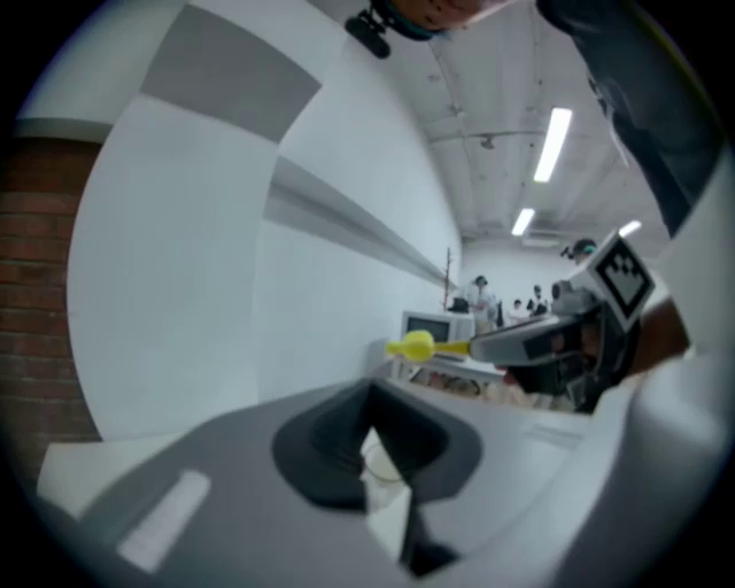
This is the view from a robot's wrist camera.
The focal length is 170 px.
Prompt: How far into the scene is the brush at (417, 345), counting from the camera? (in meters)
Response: Roughly 0.182 m.

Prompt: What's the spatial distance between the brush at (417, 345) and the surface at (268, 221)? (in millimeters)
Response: About 635 mm apart.

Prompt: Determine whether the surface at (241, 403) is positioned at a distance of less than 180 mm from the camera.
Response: No

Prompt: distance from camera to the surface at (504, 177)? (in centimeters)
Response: It's roughly 232.4 cm from the lens.

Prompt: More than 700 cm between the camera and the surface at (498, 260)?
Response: No

